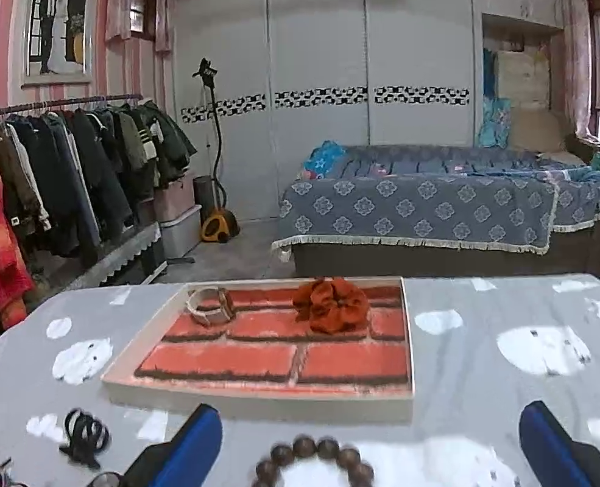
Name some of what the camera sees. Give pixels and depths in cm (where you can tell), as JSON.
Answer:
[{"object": "shallow brick-patterned tray", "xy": [258, 399], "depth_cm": 31.0}, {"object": "pale bangle", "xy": [212, 305]}, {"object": "bench", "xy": [459, 384], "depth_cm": 32.2}, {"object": "orange fabric scrunchie", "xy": [331, 305], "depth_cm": 46.0}]

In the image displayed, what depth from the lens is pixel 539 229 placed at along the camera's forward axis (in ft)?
4.998

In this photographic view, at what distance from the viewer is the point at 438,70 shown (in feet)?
10.322

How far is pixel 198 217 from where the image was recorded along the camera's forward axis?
11.152ft

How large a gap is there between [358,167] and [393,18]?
1643mm

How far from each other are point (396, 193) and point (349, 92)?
2157 millimetres

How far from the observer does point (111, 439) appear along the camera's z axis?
0.311m

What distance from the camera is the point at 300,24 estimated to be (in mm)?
3205

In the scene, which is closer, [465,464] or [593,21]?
[465,464]

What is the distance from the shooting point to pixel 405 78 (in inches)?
127.31

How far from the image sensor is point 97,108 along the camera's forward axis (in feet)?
6.776

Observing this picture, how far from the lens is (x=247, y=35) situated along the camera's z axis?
10.838 ft

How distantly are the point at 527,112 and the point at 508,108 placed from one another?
8.11 inches

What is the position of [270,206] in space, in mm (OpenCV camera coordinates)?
(-300, -375, 3802)

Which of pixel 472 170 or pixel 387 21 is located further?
pixel 387 21

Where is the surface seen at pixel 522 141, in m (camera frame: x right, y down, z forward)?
(2.107, -1.082, 3.127)

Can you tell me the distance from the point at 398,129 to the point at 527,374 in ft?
11.130

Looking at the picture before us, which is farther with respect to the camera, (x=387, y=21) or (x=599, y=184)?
(x=387, y=21)
